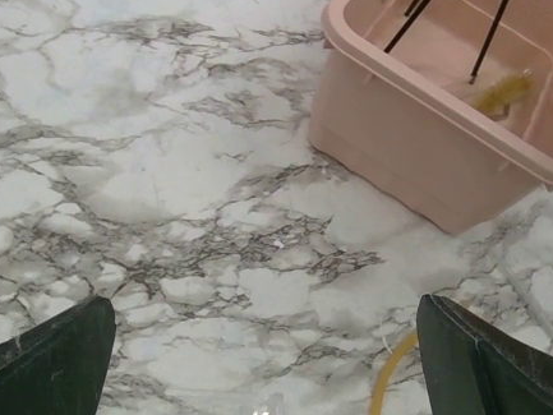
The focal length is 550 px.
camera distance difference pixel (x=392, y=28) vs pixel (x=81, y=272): 7 inches.
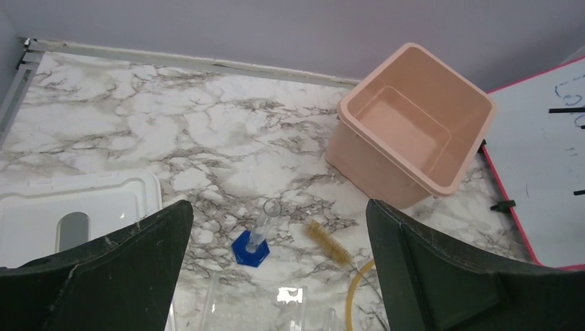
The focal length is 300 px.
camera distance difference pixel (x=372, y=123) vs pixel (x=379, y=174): 7 inches.
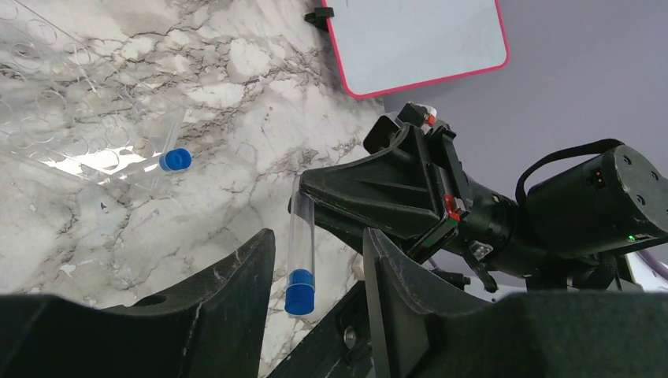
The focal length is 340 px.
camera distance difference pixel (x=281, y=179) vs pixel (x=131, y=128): 6 inches.
